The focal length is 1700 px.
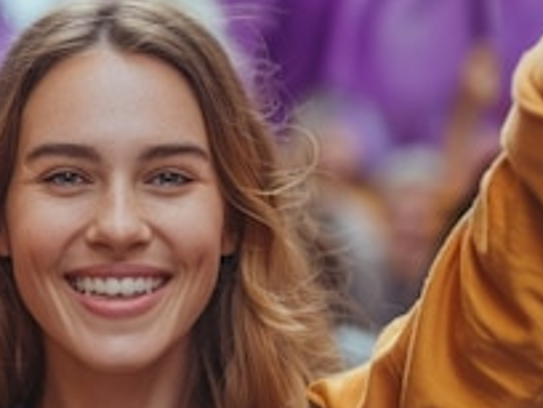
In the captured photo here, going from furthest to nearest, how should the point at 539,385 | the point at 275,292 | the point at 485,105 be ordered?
the point at 485,105, the point at 275,292, the point at 539,385

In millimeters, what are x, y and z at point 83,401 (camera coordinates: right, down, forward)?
(-227, 238, 2040)

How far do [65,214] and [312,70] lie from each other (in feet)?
15.9

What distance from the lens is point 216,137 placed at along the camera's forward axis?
6.60 feet

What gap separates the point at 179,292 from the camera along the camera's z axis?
1.96 meters

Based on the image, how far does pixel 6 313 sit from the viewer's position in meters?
2.10

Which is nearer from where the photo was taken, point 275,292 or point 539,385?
point 539,385

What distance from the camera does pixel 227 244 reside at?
6.89ft

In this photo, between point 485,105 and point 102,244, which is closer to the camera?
point 102,244

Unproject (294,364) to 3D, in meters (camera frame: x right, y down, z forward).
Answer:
(0.03, 0.20, 2.09)

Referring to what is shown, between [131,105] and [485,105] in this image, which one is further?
[485,105]

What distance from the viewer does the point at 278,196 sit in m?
2.13

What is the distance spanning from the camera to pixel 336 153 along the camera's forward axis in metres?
9.34

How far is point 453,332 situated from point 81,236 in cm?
43

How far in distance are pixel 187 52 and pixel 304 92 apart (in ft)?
15.1

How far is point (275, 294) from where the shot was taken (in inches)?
83.9

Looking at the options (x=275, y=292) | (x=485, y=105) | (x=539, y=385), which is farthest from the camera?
(x=485, y=105)

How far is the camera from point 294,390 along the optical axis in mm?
2042

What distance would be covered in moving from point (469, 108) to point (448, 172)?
263 millimetres

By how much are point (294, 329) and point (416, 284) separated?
11.0ft

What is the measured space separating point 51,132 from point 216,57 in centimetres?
23

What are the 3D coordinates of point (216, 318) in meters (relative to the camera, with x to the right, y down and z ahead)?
(-0.07, 0.14, 2.13)

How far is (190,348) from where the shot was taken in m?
2.13
